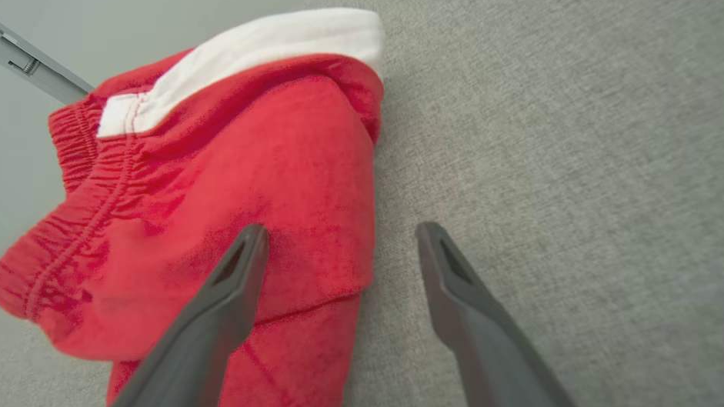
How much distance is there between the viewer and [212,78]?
13.0cm

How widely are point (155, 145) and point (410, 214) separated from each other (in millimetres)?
93

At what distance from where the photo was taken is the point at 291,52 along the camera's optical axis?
12.8 cm

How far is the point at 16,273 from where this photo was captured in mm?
111

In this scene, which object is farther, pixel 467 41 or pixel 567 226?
pixel 467 41

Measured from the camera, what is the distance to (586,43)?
12.8 cm

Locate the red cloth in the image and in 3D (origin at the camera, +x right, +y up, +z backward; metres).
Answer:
(236, 160), at (-0.039, 0.013, -0.116)

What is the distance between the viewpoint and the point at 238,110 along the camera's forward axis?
5.00 inches

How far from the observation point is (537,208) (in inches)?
4.40

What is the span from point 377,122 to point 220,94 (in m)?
0.055

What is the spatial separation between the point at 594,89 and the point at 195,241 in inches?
5.00

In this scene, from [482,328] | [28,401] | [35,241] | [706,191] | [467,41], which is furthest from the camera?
[28,401]

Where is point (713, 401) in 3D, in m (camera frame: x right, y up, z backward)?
(0.072, -0.041, -0.080)

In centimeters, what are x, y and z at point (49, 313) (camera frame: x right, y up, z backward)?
(-10.0, -3.5, -11.1)

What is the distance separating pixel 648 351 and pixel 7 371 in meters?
0.354

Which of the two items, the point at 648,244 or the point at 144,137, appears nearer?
the point at 648,244

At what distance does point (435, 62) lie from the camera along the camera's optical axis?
15.5 centimetres

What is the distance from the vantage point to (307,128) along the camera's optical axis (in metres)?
0.116
